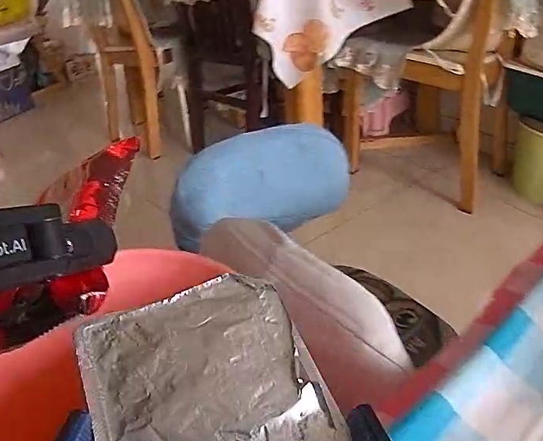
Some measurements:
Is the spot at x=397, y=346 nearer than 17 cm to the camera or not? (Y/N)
N
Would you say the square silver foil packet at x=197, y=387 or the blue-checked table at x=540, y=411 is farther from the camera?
The blue-checked table
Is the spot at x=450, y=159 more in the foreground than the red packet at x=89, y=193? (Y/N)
N
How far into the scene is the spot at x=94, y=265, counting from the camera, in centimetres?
About 16.3 cm
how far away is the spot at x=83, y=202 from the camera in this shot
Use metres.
About 0.185 m
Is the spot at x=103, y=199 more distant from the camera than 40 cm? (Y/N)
N
